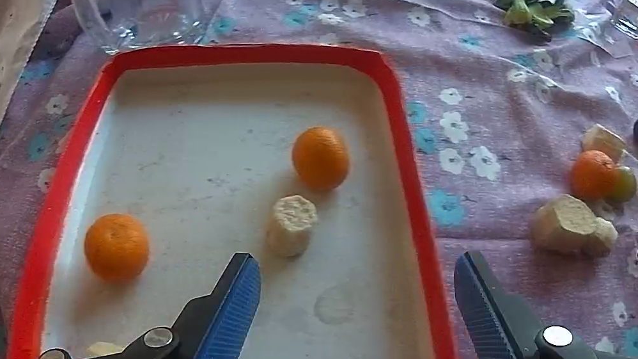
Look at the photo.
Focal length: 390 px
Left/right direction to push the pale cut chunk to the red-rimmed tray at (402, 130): right.
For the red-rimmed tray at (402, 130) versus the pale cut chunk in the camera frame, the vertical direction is up.
